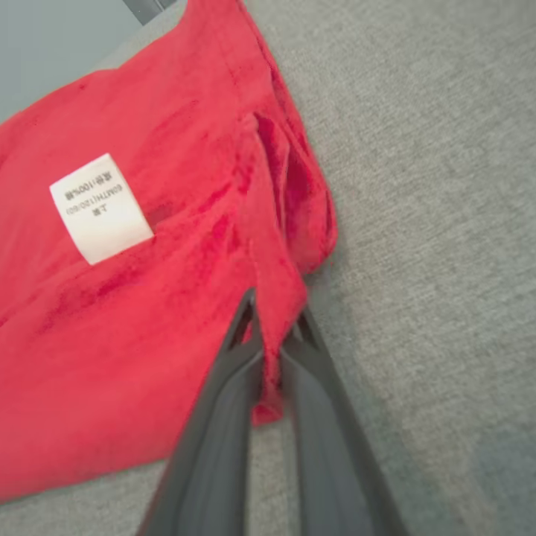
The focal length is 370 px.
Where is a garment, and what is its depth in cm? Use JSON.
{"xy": [2, 365], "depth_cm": 14.8}
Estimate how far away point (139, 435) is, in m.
0.109
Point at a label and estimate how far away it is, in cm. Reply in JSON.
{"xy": [101, 214], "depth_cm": 13.9}
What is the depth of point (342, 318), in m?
0.105
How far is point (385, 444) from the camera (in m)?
0.090
